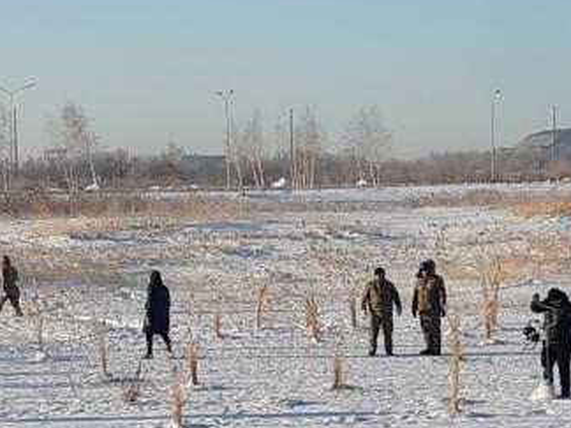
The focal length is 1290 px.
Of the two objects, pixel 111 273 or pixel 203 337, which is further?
pixel 111 273

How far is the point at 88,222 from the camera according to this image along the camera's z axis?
166ft

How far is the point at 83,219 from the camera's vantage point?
54349mm

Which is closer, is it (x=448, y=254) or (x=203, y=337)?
(x=203, y=337)

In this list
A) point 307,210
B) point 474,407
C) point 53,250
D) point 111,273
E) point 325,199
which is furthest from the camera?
point 325,199

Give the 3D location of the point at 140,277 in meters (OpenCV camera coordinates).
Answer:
(-3.89, 1.70, 34.37)

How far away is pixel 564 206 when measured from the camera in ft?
165

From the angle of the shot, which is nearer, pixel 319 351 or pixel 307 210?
pixel 319 351

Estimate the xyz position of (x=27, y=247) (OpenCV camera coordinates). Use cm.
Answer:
(-856, 111, 4258)

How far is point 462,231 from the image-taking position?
4704cm

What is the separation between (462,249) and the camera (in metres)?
41.5

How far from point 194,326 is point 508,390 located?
32.2 feet

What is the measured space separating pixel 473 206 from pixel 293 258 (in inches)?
881

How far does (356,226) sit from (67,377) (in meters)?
31.9

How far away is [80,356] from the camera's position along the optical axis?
67.3ft

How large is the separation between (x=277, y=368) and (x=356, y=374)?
1438 mm

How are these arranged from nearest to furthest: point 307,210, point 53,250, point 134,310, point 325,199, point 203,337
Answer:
point 203,337 < point 134,310 < point 53,250 < point 307,210 < point 325,199

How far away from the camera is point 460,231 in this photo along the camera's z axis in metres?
47.1

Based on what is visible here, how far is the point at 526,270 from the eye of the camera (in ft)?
112

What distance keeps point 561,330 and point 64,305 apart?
52.1ft

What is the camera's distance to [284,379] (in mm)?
17574

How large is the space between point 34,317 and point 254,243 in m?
17.1

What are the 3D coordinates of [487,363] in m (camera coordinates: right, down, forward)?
(2.96, 2.19, 18.79)
